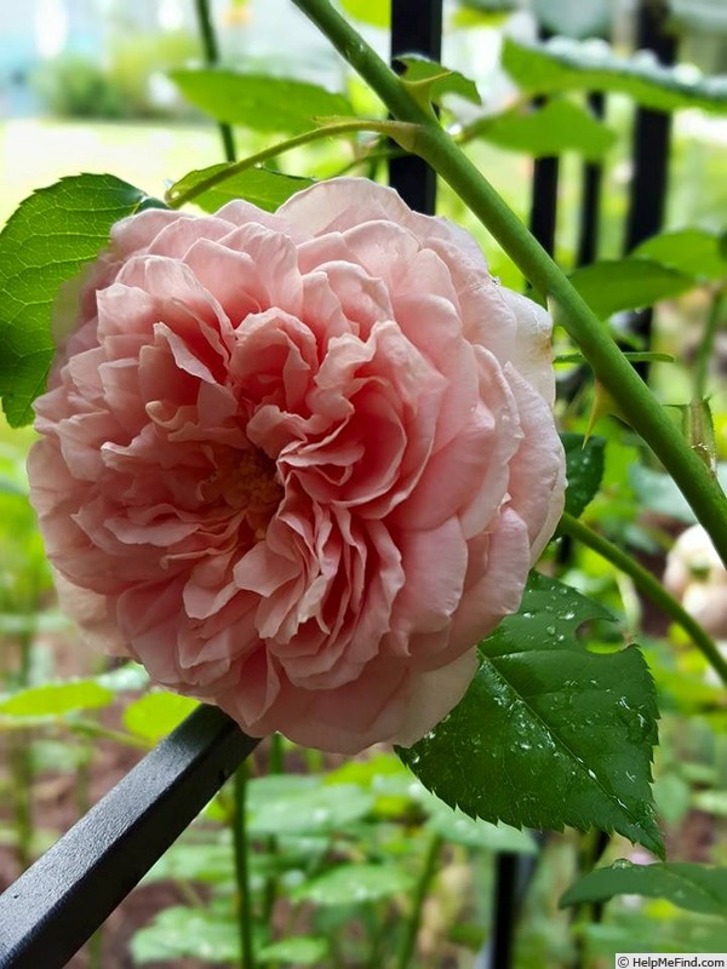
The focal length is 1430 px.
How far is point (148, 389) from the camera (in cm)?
21.3
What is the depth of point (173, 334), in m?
0.210
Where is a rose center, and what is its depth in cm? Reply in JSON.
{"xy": [247, 486], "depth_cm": 22.5}
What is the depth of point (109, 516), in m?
0.219
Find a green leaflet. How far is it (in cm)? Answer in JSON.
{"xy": [548, 728], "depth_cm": 23.4}
